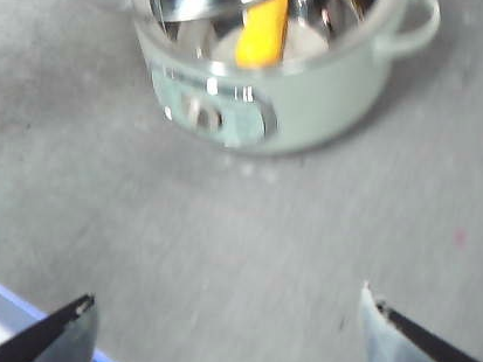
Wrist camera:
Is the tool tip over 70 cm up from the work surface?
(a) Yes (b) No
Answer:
b
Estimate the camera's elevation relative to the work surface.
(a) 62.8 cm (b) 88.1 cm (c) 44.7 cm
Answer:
c
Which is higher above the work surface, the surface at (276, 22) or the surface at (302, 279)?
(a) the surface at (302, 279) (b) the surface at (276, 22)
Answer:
b
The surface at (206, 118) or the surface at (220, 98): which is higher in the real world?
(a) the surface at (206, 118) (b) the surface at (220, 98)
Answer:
b
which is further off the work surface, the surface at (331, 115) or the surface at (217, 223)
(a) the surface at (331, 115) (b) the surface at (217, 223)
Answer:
a
